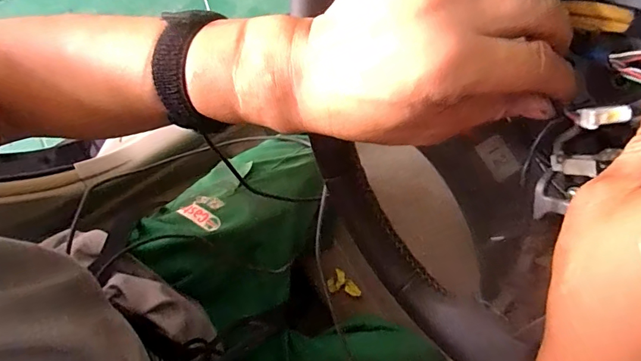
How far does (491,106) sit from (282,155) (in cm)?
47.8

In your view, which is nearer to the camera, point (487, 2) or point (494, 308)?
point (487, 2)

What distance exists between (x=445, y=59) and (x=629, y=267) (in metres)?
0.096

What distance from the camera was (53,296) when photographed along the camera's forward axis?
0.346 m

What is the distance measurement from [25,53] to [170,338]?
1.111 ft

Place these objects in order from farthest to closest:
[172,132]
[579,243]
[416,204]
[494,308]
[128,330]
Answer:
[416,204] → [172,132] → [128,330] → [494,308] → [579,243]

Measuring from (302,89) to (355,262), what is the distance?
566 mm

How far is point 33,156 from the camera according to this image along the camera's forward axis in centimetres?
71.8

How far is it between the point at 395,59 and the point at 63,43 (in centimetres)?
20.1

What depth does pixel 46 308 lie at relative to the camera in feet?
1.073

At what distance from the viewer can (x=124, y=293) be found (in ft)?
1.620

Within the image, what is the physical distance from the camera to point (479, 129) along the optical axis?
306mm

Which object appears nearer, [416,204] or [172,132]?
[172,132]

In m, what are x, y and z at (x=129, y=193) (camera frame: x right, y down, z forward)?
(-0.335, 0.022, 0.745)

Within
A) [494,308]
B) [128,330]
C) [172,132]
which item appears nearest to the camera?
[494,308]

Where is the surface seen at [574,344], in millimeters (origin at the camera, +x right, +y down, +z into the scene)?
(92, 59, 154)

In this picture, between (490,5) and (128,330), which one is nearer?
(490,5)

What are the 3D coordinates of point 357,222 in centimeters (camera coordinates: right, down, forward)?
(2.9, 3.3, 33.4)

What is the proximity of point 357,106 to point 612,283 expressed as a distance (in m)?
0.120

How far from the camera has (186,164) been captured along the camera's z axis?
772 millimetres

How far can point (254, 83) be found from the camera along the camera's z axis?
0.221 meters

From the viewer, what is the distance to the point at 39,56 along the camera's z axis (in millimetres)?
253

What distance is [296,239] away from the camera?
2.005 feet
